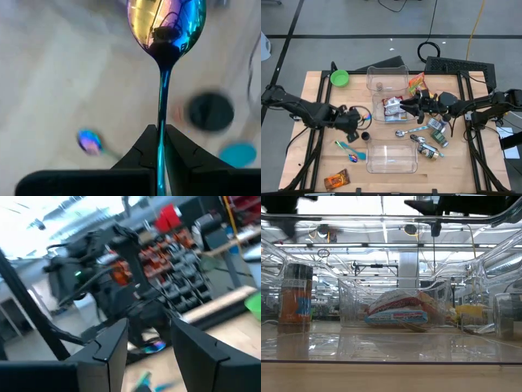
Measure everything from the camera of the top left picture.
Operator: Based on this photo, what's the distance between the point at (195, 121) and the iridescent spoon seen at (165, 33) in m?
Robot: About 0.201 meters
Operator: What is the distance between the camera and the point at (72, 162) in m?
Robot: About 0.268 meters
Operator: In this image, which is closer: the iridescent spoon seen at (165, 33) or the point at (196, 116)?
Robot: The iridescent spoon seen at (165, 33)
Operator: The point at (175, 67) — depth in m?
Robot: About 0.271 meters
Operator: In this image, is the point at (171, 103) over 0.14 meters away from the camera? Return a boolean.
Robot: True
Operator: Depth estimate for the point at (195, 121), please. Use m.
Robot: About 0.259 meters
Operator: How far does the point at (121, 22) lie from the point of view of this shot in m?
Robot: About 0.283 meters
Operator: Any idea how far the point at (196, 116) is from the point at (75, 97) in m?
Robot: About 0.187 meters
